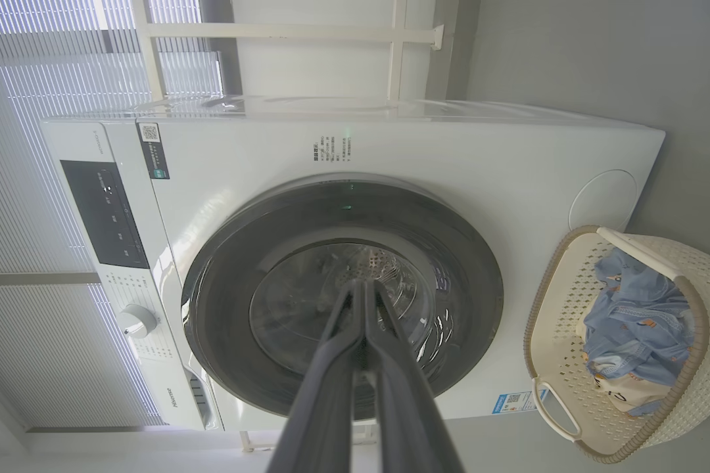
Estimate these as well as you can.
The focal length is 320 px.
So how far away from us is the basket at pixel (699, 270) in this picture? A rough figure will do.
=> about 332 millimeters
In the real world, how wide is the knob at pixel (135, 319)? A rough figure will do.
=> about 56 millimeters
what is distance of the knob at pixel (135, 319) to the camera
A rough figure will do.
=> about 494 millimeters
